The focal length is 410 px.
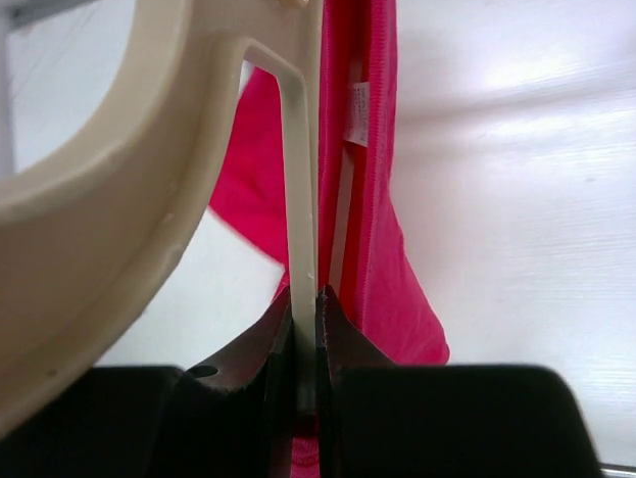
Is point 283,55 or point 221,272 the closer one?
point 283,55

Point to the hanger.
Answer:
(149, 166)

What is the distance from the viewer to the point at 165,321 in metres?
0.631

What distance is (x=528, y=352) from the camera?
17.98 inches

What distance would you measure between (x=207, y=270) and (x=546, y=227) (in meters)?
0.454

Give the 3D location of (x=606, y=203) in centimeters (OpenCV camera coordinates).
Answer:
(31.3, -3.8, 42.9)

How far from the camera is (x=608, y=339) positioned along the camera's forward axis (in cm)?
42.9

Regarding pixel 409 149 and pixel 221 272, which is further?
pixel 221 272

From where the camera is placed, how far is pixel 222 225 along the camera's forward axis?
0.593 meters

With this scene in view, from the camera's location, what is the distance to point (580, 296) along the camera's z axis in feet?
1.439

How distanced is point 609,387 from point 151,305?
2.040ft

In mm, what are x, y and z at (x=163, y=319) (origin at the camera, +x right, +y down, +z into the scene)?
(-242, 126, 633)

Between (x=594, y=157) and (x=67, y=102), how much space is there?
0.802 m

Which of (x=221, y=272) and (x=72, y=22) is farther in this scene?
(x=72, y=22)

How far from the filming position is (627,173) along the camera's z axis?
1.385ft

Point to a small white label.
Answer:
[359,100]

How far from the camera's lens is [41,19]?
2.383 ft

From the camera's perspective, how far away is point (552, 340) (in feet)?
1.469
